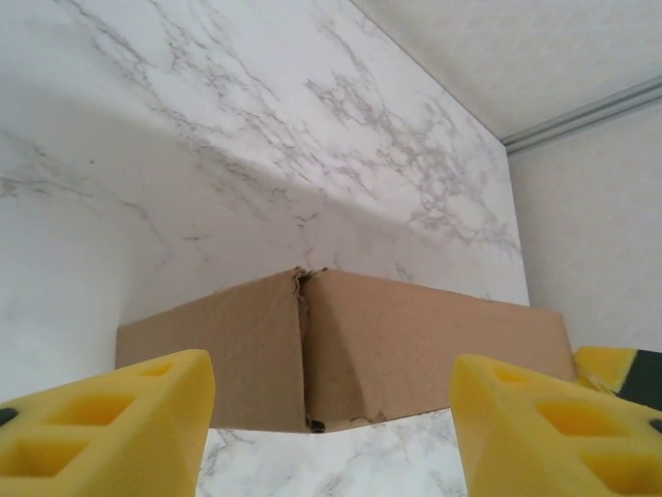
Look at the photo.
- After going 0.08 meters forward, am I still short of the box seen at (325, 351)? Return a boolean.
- False
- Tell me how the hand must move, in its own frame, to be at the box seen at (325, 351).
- Left: 0.003 meters, then down: 0.024 meters, then forward: 0.032 meters.
